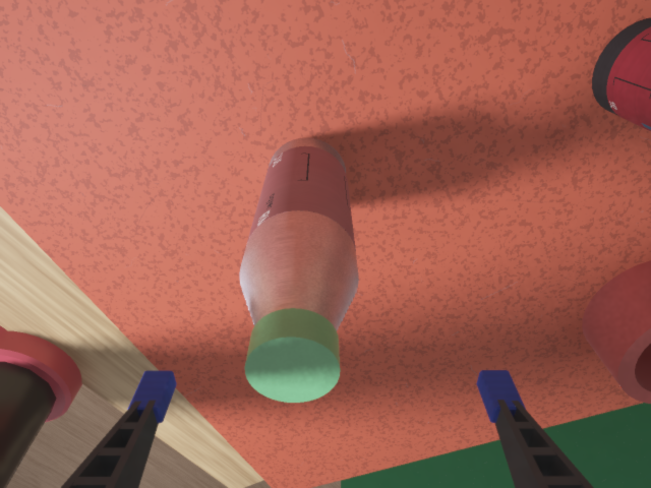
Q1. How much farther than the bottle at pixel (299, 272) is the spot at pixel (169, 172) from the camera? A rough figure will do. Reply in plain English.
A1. The depth gap between the bottle at pixel (299, 272) and the farther spot at pixel (169, 172) is 5 inches.

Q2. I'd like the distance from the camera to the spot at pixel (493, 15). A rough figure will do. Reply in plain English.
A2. Looking through the camera, the spot at pixel (493, 15) is about 9 inches away.

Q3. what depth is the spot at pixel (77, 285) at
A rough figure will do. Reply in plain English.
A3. The spot at pixel (77, 285) sits 12 inches from the camera.

